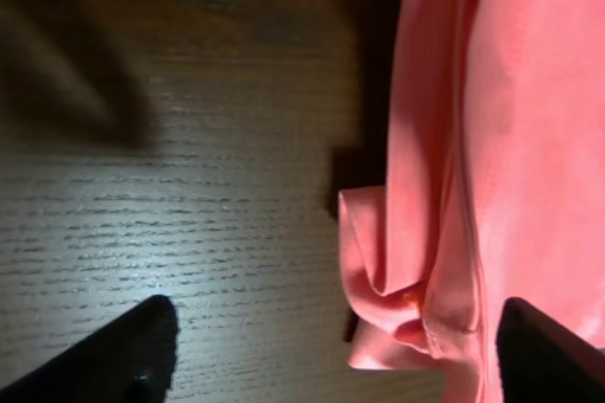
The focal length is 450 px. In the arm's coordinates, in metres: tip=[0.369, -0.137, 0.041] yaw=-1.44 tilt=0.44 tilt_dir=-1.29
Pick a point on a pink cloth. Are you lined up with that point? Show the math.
Pink cloth: pixel (569, 199)
Going straight down, the gripper lands at: (258, 213)
Offset right in the image: about 0.080 m
Offset up in the image: about 0.009 m
Image right, in the arm's axes = (cos(yaw), sin(yaw)) = (cos(-1.44), sin(-1.44)) = (0.130, -0.991)
Image up, in the arm's axes = (-sin(yaw), cos(yaw)) = (0.991, 0.130)
Move = offset right * image right + offset up * image up = 0.080 * (0.130, -0.991) + 0.009 * (0.991, 0.130) = (0.019, -0.078) m
New position = tip + move = (0.369, -0.137) + (0.019, -0.078) = (0.388, -0.215) m
Distance to move = sqrt(0.019^2 + (-0.078)^2) = 0.080 m
Lined up (within 0.02 m)? 0.080 >= 0.02, so no
